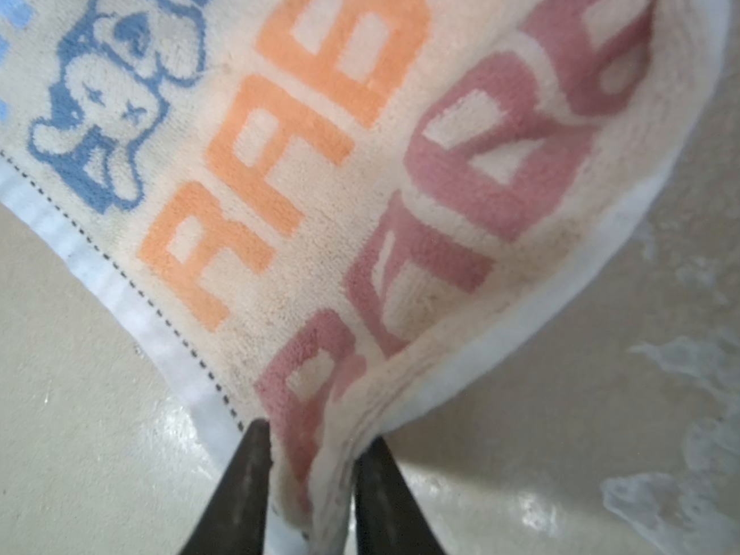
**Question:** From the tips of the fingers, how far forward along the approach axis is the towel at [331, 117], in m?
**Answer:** 0.06 m

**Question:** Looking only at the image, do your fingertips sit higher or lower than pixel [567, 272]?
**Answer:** lower

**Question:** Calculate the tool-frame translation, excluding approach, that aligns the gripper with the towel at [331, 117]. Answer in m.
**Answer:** right by 0.01 m and up by 0.06 m

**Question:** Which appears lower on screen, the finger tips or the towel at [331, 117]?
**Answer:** the finger tips

